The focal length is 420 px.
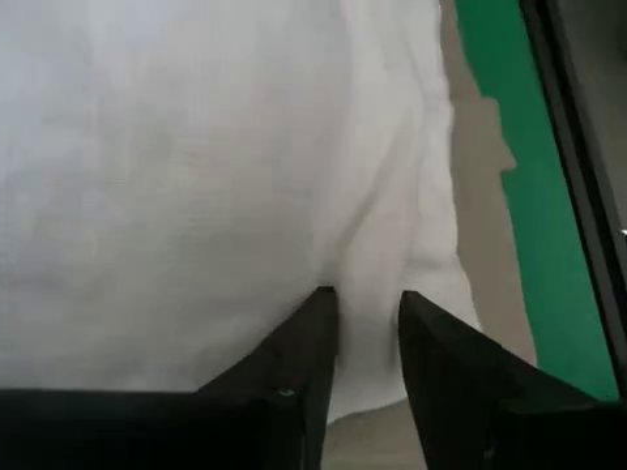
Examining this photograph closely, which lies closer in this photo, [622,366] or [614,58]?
[622,366]

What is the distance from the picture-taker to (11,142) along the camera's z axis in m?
0.105

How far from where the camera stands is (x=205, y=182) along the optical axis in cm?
11.5

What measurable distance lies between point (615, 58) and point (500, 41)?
1308 mm

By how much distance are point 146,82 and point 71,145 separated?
0.084 ft

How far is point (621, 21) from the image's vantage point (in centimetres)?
121.4

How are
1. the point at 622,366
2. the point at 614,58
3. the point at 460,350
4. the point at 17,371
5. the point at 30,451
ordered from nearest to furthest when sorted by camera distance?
the point at 30,451, the point at 460,350, the point at 17,371, the point at 622,366, the point at 614,58

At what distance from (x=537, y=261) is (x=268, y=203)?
0.129 m

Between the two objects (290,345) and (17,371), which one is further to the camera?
(17,371)

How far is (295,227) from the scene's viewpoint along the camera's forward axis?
0.392 feet

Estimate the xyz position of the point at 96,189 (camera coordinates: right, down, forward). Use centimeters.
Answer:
(-5.6, -1.2, 10.8)

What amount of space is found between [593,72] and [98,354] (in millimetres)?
1443

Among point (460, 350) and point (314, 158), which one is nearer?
point (460, 350)

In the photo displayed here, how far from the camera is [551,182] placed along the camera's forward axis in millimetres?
193

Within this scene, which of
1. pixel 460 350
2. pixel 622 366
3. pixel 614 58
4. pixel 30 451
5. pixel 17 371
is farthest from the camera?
pixel 614 58

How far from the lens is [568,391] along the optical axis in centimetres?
6.0

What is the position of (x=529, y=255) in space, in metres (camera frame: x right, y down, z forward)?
(0.095, 0.009, 0.183)

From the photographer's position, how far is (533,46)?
8.41 inches

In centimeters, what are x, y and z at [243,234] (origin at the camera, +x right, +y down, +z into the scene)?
(-1.9, 0.0, 11.6)

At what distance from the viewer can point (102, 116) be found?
0.361 feet

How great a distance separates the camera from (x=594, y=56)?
118.6 cm

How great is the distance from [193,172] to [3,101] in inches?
1.94

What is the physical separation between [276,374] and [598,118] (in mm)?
1377
